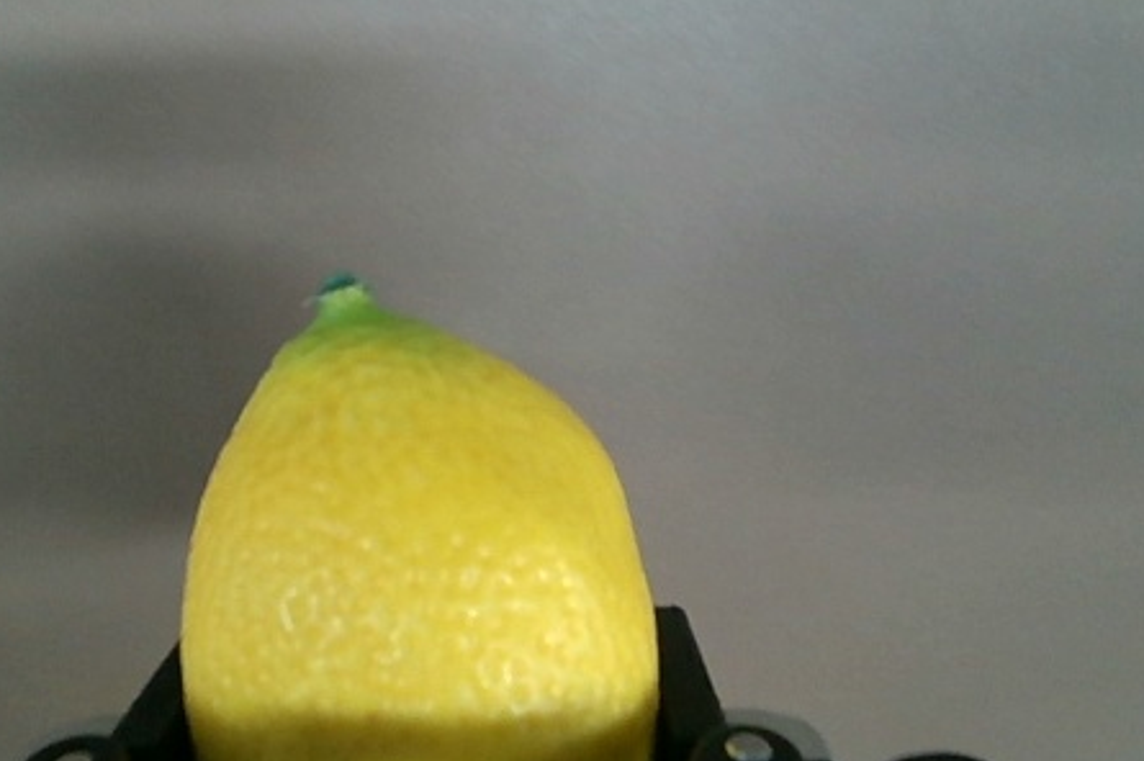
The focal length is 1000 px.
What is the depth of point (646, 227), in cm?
28.5
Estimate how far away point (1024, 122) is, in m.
0.288
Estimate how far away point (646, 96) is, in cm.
27.5
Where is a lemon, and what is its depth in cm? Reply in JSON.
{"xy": [417, 623], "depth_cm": 11.1}
